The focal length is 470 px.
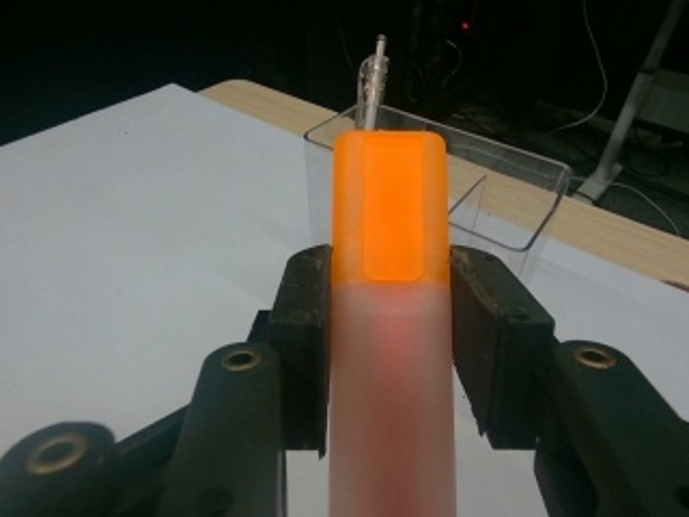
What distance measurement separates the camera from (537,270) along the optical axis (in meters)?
0.32

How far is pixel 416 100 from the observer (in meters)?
1.70

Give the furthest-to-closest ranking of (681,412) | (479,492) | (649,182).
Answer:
(649,182)
(681,412)
(479,492)

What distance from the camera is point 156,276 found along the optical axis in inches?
12.28

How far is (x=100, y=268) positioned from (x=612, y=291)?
34.3cm

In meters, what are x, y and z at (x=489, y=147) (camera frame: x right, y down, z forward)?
(0.079, -0.060, 0.253)

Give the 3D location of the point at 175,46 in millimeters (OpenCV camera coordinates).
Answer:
(-421, -529, 1165)

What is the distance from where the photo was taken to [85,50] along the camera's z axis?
93.3cm

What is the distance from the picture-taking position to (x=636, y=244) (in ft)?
1.24

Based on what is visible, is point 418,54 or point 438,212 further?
point 418,54

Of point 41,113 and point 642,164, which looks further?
point 642,164

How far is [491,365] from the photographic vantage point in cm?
7.3

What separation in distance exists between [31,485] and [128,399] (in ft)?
0.70

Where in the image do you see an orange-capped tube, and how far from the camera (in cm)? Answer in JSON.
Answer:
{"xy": [390, 324], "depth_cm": 8.7}

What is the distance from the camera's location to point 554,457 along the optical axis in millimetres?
67

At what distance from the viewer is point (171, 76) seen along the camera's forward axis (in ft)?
3.86

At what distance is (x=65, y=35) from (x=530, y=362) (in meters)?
1.08

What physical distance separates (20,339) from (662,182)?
1.84 meters
